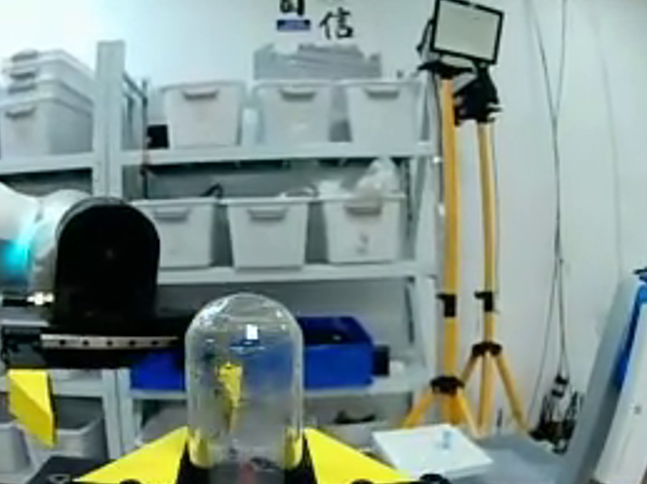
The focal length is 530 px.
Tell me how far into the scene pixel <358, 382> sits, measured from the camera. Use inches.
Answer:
69.0 inches.
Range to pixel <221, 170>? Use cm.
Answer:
218.5 centimeters.
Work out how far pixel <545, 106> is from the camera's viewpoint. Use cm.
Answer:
246.8 centimeters.
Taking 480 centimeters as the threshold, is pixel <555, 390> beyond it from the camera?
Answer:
No.
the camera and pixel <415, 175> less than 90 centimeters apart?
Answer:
No.
